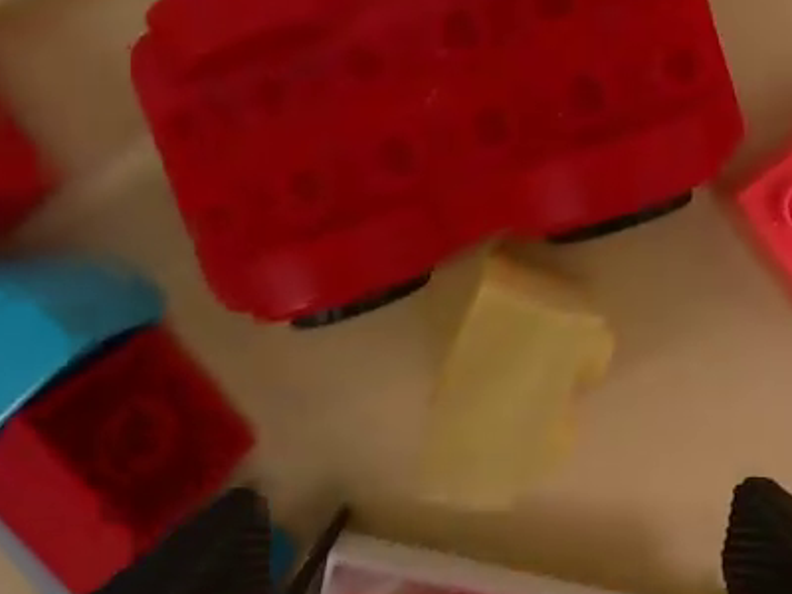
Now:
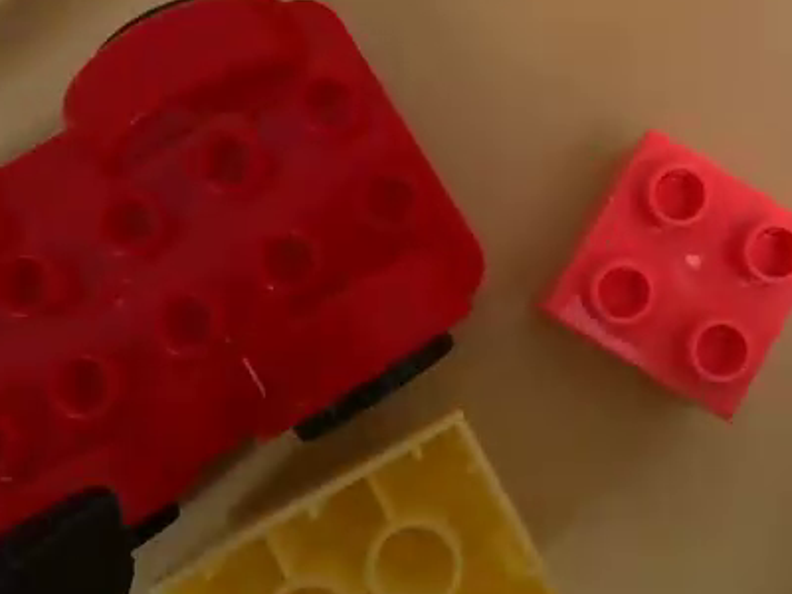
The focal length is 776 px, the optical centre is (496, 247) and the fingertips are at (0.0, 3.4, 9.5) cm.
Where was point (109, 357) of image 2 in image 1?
[411, 141]
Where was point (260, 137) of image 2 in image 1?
out of view
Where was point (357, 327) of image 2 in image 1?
[626, 166]
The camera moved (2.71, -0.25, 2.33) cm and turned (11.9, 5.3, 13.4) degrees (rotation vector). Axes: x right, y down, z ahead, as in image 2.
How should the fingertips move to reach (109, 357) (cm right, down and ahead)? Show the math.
In image 1: (411, 141)
Lens distortion: small
Without the rotation = (411, 141) rotated by (-11.9, -5.3, -13.4) degrees = (335, 333)
Disparity in x = 335 - 109 = 226 px
Pixels from centre = 335 - 496 = -161 px
Depth = (focal length * move right - pixels from centre * move ahead) / disparity = (776 * 2.71 - (-161) * 2.33) / 226 = (2102.96 - (-375.13)) / 226 = 2478.09 / 226 = 11.0 cm
Right of the camera = (x - centre x) * depth / focal length = (109 - 496) * 11.0 / 776 = -5.5 cm
Down from the camera = (y - centre y) * depth / focal length = (357 - 247) * 11.0 / 776 = 1.6 cm
From the fingertips = (right, down, depth) - fingertips = (-5.5, 1.6, 11.0) - (0.0, 3.4, 9.5) = (-5.5, -1.8, 1.5) cm
Between the fingers? no
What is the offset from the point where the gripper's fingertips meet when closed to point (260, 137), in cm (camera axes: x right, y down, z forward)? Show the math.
In image 1: out of view, so can't triangulate
Depth: about 11.1 cm
Right of the camera = (x - centre x) * depth / focal length = (260 - 496) * 11.1 / 776 = -3.4 cm
Down from the camera = (y - centre y) * depth / focal length = (137 - 247) * 11.1 / 776 = -1.6 cm
From the fingertips = (right, down, depth) - fingertips = (-3.4, -1.6, 11.1) - (0.0, 3.4, 9.5) = (-3.4, -5.0, 1.6) cm
Between the fingers? no
